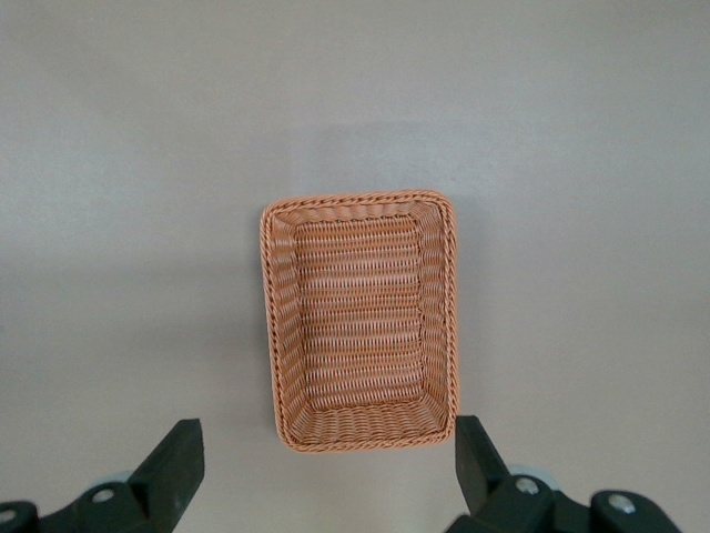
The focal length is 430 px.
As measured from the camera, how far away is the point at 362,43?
0.56m

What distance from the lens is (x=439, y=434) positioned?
0.58 meters

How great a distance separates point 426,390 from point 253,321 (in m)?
0.27

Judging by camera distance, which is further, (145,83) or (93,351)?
(93,351)

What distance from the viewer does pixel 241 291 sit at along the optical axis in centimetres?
60.6

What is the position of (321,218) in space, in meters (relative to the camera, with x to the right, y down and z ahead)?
(-0.049, -0.067, 0.577)

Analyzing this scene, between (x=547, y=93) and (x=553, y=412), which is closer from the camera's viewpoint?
(x=547, y=93)

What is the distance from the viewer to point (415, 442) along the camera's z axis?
583 mm

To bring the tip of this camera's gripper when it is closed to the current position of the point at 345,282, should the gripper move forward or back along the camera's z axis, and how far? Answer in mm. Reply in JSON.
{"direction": "forward", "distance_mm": 439}

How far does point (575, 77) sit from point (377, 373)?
0.49m

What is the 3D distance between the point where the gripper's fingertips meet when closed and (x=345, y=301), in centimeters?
44.3

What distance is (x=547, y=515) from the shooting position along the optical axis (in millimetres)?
95

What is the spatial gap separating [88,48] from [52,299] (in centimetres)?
34.7

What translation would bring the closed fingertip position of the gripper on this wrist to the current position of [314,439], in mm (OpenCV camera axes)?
(-50, 179, 436)

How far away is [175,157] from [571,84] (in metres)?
0.54

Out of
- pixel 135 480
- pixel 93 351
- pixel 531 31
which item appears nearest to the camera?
pixel 135 480

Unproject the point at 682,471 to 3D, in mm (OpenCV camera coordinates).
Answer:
(495, 309, 648)

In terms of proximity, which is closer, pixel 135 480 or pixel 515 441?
pixel 135 480

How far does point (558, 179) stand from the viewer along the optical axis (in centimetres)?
58.6

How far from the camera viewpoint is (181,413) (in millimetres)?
631

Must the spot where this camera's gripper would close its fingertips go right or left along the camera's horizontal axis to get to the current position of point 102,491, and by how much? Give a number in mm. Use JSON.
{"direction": "left", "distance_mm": 51}

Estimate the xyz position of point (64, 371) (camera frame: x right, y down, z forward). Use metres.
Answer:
(-0.429, 0.151, 0.623)

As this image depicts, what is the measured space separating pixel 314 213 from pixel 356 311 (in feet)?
0.49

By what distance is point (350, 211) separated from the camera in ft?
1.85

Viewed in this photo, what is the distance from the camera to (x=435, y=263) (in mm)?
564

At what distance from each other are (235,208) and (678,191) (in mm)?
611

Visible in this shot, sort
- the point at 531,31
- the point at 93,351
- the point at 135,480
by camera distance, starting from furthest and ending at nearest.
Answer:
the point at 93,351, the point at 531,31, the point at 135,480
